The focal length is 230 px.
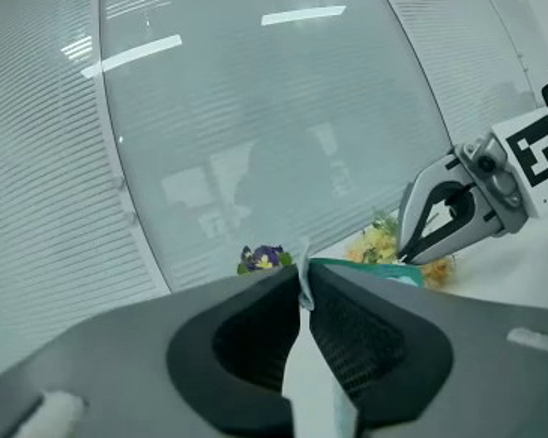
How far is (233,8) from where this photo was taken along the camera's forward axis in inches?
19.91

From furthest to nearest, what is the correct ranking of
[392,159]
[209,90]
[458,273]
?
[392,159]
[209,90]
[458,273]

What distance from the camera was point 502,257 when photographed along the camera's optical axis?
10.76 inches

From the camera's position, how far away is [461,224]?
0.578 feet

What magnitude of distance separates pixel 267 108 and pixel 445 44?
2.850 ft

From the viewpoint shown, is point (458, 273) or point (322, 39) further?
point (322, 39)

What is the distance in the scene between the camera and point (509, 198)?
0.476 ft

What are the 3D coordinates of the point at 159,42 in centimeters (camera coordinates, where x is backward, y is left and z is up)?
(-50.5, 35.8, 48.6)

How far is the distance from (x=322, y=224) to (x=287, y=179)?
0.166 metres

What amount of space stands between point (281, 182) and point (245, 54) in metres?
0.391

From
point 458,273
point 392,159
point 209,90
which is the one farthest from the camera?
point 392,159

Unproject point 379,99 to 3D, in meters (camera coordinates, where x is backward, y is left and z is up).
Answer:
(-0.614, -0.342, 0.379)

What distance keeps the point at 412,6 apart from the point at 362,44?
0.402m

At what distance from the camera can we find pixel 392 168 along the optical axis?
659 millimetres

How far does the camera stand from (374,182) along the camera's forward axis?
0.657 meters

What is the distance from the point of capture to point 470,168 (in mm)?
166

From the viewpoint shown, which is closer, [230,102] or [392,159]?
[230,102]

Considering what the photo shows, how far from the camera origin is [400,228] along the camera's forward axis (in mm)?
198

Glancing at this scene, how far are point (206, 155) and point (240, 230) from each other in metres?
0.221

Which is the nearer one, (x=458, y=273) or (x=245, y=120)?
(x=458, y=273)

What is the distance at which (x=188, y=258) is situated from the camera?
0.624m

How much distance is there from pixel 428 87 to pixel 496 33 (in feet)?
2.925

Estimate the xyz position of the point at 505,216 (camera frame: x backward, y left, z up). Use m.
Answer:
(-0.154, -0.215, -0.013)
